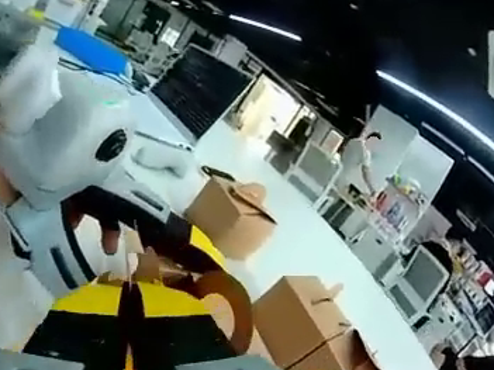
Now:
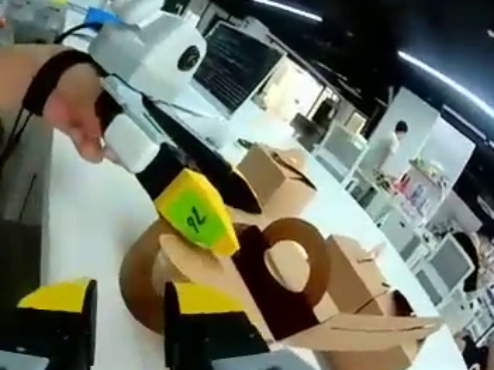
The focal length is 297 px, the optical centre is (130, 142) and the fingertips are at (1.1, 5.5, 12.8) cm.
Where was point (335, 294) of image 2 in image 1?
[274, 343]
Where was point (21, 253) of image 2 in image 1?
out of view
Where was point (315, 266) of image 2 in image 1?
[242, 320]
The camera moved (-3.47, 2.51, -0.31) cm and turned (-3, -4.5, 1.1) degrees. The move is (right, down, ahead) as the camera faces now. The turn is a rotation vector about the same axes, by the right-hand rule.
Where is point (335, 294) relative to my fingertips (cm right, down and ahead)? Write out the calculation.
In image 1: (274, 343)
Lens distortion: too large to triangulate
Depth by eye ≈ 23.3 cm
Right of the camera ≈ 22.3 cm
Down from the camera ≈ 16.5 cm
From the fingertips = (right, down, depth) - fingertips = (22.3, 16.5, 23.3) - (1.1, 5.5, 12.8) = (21.2, 11.0, 10.5) cm
If I closed now, would that point be between the fingertips? no
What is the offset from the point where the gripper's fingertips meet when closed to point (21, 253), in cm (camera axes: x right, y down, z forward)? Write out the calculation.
In image 1: out of view, so can't triangulate
Depth by eye ≈ 29.7 cm
Right of the camera ≈ -12.0 cm
Down from the camera ≈ 12.3 cm
From the fingertips = (right, down, depth) - fingertips = (-12.0, 12.3, 29.7) - (1.1, 5.5, 12.8) = (-13.1, 6.8, 16.9) cm
If I closed now, would that point be between the fingertips? no
